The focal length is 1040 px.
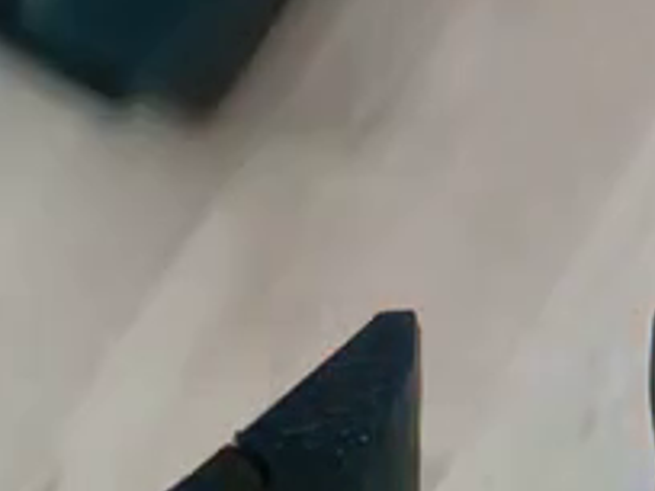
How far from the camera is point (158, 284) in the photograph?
0.287 m

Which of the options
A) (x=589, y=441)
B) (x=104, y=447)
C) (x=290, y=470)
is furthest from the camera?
(x=104, y=447)

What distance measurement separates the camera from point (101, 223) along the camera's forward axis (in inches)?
11.73

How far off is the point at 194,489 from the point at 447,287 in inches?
7.64

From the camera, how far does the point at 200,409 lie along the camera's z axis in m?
0.273

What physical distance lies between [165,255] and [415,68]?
8.5 cm

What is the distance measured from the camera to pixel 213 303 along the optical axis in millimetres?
280

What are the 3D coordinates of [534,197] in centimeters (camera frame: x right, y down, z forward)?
(5.3, -1.2, 26.0)

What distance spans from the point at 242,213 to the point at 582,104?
0.312 feet

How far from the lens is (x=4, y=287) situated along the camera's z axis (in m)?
0.302

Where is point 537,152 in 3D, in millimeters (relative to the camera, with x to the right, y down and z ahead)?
(54, -24, 262)

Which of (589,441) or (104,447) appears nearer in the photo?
(589,441)

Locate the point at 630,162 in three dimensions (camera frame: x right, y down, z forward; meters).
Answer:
(0.076, -0.021, 0.254)

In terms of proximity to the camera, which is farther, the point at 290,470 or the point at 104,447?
the point at 104,447

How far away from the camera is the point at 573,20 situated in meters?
0.269

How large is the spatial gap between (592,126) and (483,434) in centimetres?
8.2

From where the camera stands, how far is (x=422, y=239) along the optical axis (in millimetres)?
266

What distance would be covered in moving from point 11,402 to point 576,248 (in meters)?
0.155

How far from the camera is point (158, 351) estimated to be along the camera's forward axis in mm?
281

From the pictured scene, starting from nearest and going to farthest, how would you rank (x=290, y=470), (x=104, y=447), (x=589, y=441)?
1. (x=290, y=470)
2. (x=589, y=441)
3. (x=104, y=447)

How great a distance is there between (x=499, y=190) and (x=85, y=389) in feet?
0.396

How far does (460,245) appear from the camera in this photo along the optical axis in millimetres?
262
